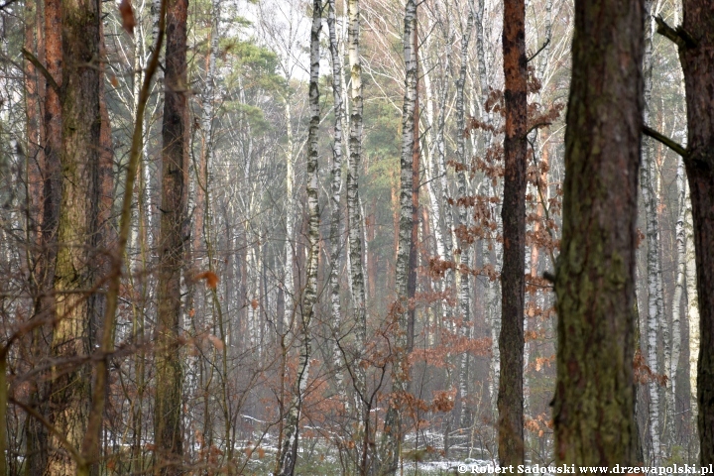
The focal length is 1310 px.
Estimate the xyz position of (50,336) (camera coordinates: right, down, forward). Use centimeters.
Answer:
(-265, 85, 1134)

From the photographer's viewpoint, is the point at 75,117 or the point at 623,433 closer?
the point at 623,433

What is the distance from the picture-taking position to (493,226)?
81.7ft

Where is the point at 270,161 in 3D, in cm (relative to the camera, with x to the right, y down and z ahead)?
(-458, -406, 6931)

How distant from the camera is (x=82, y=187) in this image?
11.0m

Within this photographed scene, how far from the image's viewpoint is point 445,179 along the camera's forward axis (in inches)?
1540

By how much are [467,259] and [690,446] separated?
31.2 ft

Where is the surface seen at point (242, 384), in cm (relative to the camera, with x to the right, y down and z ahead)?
(-362, 463, 4153)

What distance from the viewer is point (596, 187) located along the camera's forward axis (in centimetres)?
517

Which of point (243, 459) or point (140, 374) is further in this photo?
point (243, 459)

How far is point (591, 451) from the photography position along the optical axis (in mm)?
5164

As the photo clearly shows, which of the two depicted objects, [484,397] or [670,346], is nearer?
[670,346]

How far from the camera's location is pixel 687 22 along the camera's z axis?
8.65 m

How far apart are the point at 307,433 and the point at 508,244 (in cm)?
1846

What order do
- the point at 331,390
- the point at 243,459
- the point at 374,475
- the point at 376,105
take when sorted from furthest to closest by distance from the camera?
the point at 376,105, the point at 331,390, the point at 243,459, the point at 374,475

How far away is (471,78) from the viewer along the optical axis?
4562cm

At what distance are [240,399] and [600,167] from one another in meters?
6.04

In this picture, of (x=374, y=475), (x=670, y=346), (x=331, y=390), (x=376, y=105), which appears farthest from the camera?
(x=376, y=105)

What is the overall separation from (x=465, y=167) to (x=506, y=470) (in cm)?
1280

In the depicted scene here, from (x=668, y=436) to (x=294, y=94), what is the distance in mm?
39013

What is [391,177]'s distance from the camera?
220ft

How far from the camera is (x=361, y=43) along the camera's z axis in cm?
5431

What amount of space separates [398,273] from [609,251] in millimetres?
19956
